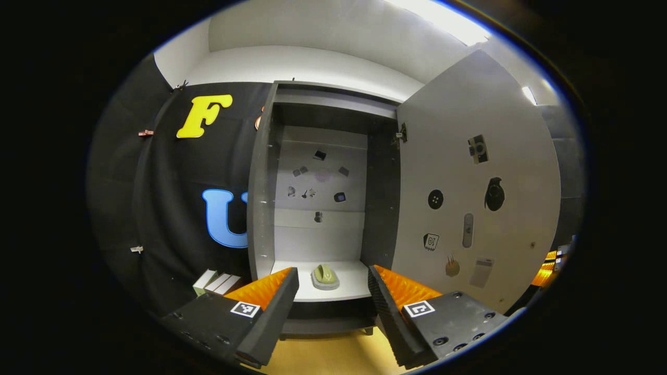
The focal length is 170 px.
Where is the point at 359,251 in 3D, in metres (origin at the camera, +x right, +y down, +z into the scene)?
(0.120, 0.300, 0.662)

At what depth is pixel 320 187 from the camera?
2.142ft

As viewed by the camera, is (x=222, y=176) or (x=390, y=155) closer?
(x=390, y=155)

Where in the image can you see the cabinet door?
(469,187)

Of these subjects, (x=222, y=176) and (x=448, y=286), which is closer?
(x=448, y=286)

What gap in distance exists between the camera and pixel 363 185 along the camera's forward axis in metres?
0.686

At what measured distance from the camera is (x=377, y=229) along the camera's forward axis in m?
0.547

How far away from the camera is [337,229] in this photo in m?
0.647

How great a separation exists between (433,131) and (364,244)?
530 mm

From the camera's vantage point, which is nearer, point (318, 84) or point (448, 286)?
point (448, 286)

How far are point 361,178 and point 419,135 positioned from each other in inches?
14.43

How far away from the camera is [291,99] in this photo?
14.38 inches

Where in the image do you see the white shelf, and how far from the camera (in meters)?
[344, 289], 0.395 meters

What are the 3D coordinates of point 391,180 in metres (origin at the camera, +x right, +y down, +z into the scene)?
(0.182, -0.031, 0.487)

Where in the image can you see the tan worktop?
(333,357)

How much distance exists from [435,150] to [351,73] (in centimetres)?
112.8

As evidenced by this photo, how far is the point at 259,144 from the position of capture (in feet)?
1.101

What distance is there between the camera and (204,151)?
66.7cm

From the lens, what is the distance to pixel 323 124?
23.45 inches

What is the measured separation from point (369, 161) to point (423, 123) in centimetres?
34.5
